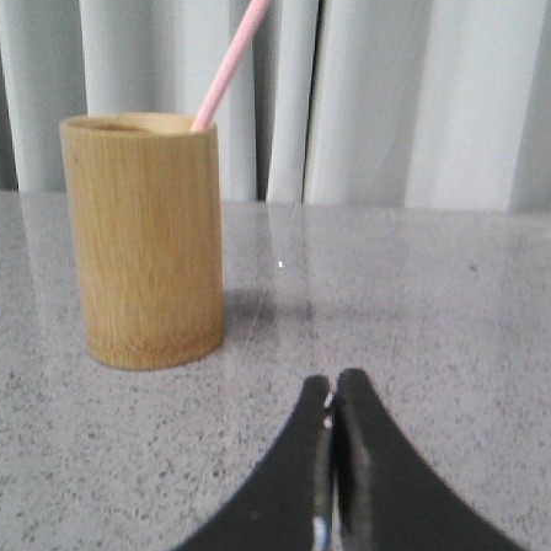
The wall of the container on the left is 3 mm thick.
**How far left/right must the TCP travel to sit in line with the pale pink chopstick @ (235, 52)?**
2.1 in left.

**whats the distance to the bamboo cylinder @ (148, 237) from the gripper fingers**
8.7 in.

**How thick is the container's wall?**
3 mm

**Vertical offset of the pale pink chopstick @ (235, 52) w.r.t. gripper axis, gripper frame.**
2.3 in up.

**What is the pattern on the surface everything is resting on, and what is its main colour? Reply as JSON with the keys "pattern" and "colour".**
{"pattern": "speckled", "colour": "grey"}

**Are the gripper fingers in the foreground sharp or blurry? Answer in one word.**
Blurry

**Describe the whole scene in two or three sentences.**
A light brown wooden cup stands on a grey speckled surface, with a thin pink stick leaning out of it. Pale curtain-like folds hang behind the surface. Two dark gripper fingers reach in from the bottom of the view, close together.

